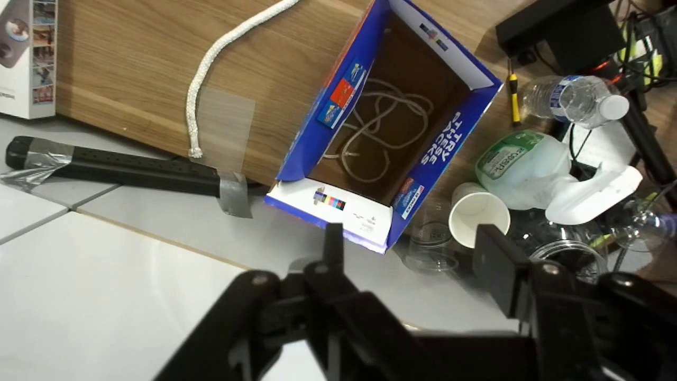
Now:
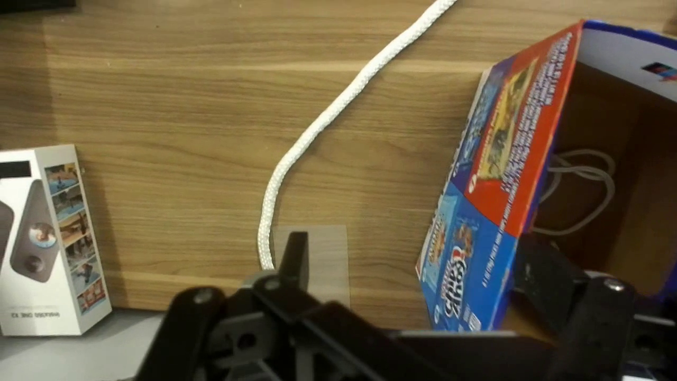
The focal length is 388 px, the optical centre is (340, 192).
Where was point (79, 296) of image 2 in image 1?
[34, 89]
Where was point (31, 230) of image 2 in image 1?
[9, 23]
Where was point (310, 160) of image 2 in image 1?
[243, 45]
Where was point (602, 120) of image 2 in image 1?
[434, 79]
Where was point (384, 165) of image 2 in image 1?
[293, 65]
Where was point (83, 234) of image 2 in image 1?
[49, 44]
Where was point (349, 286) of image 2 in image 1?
[246, 146]
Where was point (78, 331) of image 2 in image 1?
[27, 116]
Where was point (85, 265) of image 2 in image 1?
[44, 69]
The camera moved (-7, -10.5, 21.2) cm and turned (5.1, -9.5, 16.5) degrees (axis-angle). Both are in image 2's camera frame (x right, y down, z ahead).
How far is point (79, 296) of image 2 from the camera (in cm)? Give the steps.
Same point in image 1: (34, 89)
Lens distortion: small
Without the rotation = (34, 89) rotated by (-5.1, 9.5, -16.5) degrees = (119, 205)
Parallax in y = 205 - 296 = -91 px
Pixels from centre = 205 - 192 = 13 px
Depth = (focal length · move down - pixels from centre · move ahead) / parallax = (388 · (-10.5) - 13 · 21.2) / (-91) = (-4074 - 275.6) / (-91) = -4349.6 / (-91) = 47.8 cm
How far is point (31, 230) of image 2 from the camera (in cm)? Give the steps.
Same point in image 1: (9, 23)
Lens distortion: small
Without the rotation = (9, 23) rotated by (-5.1, 9.5, -16.5) degrees = (89, 157)
Parallax in y = 157 - 230 = -73 px
Pixels from centre = 157 - 192 = -35 px
Depth = (focal length · move down - pixels from centre · move ahead) / parallax = (388 · (-10.5) - (-35) · 21.2) / (-73) = (-4074 - (-742)) / (-73) = -3332 / (-73) = 45.6 cm
